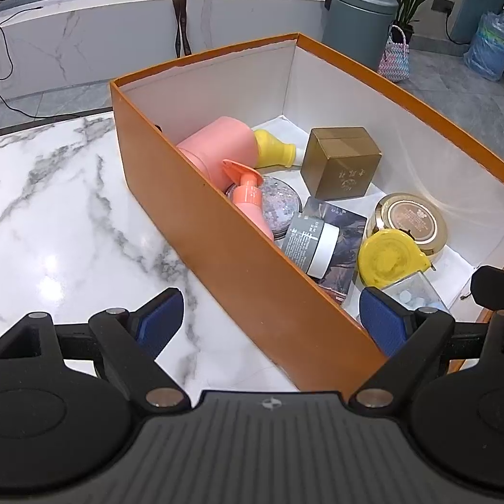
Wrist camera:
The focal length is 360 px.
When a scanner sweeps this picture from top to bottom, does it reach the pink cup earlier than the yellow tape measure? yes
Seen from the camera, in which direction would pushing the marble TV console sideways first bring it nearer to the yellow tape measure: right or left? right
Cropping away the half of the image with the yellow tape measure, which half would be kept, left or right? left
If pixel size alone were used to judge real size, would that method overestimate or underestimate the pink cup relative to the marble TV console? overestimate
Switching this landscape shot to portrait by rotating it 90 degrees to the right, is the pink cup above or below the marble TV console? below
